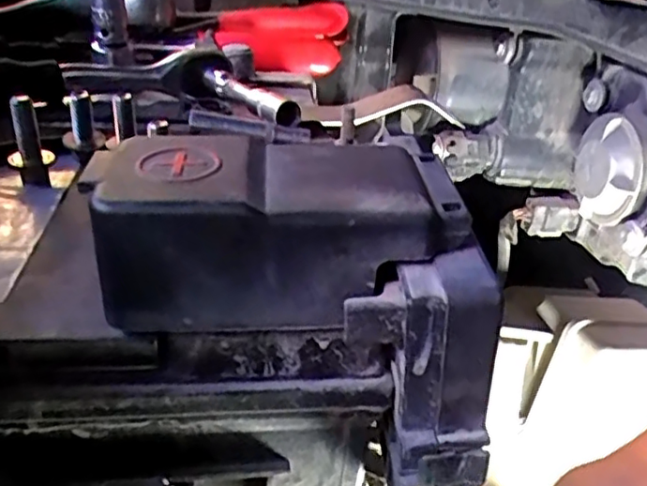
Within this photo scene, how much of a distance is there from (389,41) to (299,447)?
0.336 metres

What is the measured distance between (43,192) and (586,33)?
1.178ft

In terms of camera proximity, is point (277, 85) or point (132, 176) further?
point (277, 85)

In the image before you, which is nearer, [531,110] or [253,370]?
[253,370]

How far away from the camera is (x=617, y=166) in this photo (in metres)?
0.425

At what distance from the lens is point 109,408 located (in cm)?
16.5

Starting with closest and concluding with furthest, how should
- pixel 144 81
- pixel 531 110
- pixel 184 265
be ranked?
pixel 184 265, pixel 144 81, pixel 531 110

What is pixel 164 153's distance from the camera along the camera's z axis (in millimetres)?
166

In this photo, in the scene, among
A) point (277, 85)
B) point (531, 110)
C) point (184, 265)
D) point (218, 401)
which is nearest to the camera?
point (184, 265)

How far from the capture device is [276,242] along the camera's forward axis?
149 millimetres

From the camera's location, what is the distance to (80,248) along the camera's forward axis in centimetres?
19.3

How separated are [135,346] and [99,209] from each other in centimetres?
4.0

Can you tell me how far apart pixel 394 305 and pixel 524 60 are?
0.364 meters

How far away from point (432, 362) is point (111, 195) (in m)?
0.089

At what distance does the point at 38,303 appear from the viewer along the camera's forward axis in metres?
0.171

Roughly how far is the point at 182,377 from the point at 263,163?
0.062m

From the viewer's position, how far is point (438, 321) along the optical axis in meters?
0.148

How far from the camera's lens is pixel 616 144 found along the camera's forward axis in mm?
426

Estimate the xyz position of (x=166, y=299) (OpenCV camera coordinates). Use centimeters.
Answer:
(-3.9, 1.4, 15.3)

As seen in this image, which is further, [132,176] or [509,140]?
[509,140]

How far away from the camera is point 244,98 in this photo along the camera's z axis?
28.8cm

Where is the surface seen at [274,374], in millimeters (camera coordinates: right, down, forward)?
(-14, 37, 171)

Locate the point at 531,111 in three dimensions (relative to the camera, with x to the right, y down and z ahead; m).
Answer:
(0.161, -0.102, 0.479)
